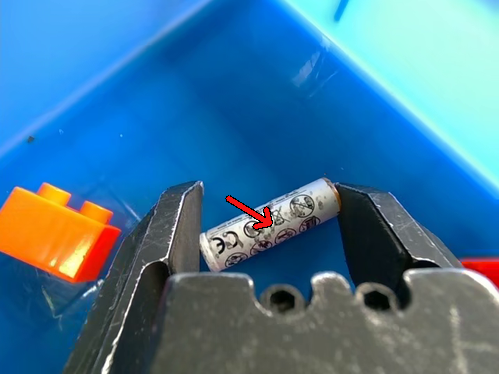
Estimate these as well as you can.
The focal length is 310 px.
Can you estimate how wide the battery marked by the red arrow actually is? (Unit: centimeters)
1.3 cm.
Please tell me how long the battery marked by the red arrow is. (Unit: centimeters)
5.0 cm.
